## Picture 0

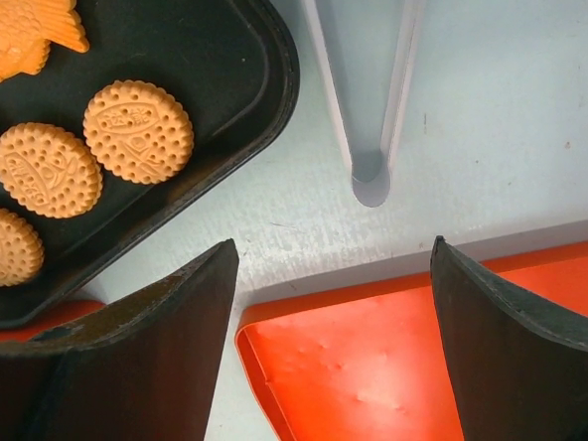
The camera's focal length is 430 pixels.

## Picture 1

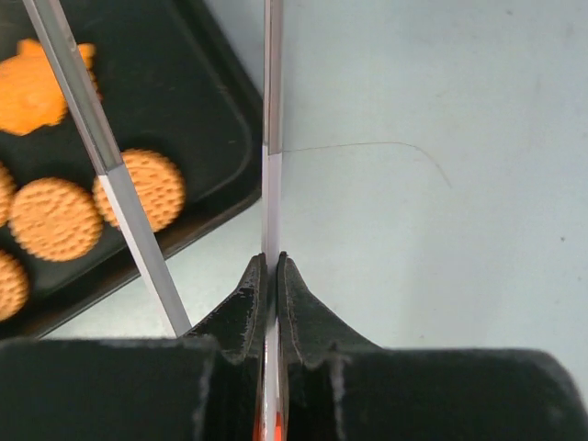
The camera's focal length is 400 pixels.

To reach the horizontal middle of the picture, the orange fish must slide right.
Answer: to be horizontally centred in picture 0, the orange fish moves right.
